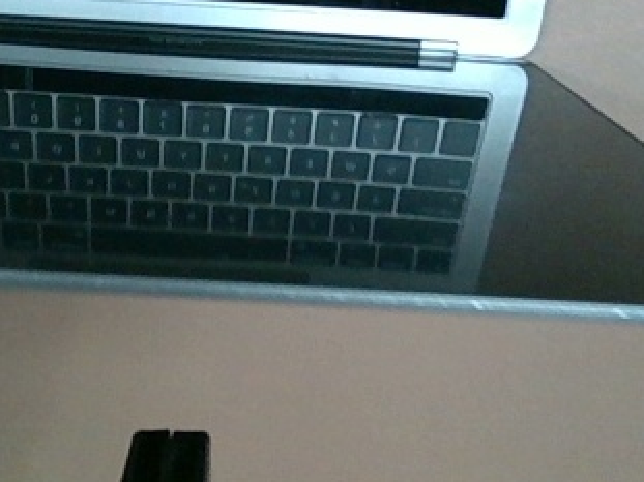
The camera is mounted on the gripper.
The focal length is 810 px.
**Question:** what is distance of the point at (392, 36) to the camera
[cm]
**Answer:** 33.7 cm

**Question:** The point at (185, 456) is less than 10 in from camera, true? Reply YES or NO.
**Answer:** YES

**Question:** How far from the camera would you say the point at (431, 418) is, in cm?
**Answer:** 42.3 cm

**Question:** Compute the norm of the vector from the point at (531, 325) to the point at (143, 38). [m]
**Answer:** 0.230 m

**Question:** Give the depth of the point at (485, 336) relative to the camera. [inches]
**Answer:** 16.1 in

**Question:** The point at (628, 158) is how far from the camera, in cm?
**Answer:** 24.5 cm

